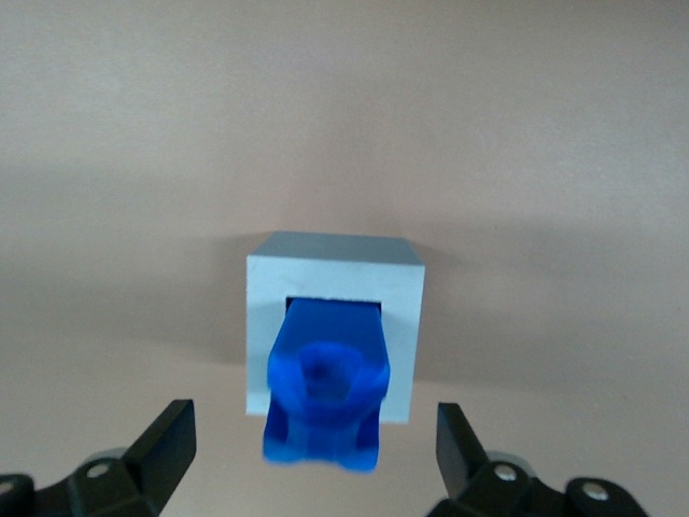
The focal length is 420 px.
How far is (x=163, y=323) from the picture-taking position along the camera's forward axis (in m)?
0.299

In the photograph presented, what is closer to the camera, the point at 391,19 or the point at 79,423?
the point at 391,19

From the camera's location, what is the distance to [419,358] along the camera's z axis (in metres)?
0.307

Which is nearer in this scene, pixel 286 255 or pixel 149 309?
pixel 286 255

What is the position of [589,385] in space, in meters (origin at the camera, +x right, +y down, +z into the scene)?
(0.183, 0.096, 0.314)

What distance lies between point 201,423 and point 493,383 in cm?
22.5

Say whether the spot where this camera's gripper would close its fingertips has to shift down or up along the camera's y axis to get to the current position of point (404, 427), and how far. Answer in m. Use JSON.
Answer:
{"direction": "down", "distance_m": 0.077}

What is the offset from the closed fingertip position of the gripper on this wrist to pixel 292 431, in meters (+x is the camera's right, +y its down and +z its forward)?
(-0.012, 0.013, 0.005)

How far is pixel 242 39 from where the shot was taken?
258 millimetres

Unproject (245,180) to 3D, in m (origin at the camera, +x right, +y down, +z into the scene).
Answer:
(-0.069, -0.053, 0.277)

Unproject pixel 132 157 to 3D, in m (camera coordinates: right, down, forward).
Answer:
(-0.143, -0.067, 0.273)

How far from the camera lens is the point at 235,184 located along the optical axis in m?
0.278

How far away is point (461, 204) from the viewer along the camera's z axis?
28.3cm

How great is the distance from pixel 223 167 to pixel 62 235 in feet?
0.402

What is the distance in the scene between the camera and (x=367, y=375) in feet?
0.519

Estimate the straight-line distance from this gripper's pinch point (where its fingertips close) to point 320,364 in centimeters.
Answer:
1.6

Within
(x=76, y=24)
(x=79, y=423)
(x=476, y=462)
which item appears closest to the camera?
(x=476, y=462)

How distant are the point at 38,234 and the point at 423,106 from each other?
276 mm

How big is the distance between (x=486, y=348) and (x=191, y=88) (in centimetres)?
27.1

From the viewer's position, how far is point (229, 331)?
0.987ft

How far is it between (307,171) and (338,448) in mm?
177

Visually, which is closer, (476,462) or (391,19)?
(476,462)

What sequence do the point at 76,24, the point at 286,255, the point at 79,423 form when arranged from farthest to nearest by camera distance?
the point at 79,423
the point at 76,24
the point at 286,255

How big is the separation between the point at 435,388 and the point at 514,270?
0.105 m

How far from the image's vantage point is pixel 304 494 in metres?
0.333

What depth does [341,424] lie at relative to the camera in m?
0.159

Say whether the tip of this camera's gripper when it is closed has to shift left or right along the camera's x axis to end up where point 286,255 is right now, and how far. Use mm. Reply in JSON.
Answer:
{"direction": "left", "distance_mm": 22}
